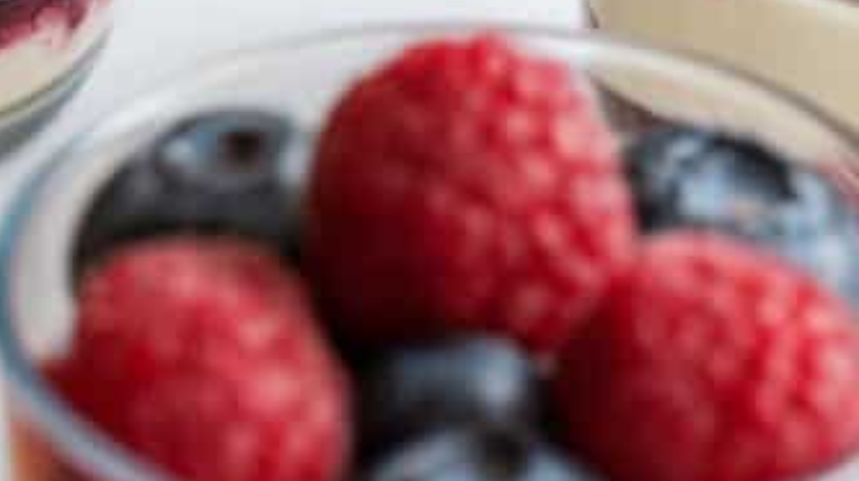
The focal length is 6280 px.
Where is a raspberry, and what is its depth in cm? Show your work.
Location: (467, 197)
Opposite edges: (309, 236), (619, 161)
Size in the image = √((619 - 309)² + (236 - 161)²) = 319 px
Actual size ≈ 2.2 cm
Depth = focal length × actual size / size in the image = 6280 × 2.2 / 319 = 43.3 cm
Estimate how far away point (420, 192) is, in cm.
42.9
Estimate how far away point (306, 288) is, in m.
0.436
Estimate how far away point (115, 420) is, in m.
0.425
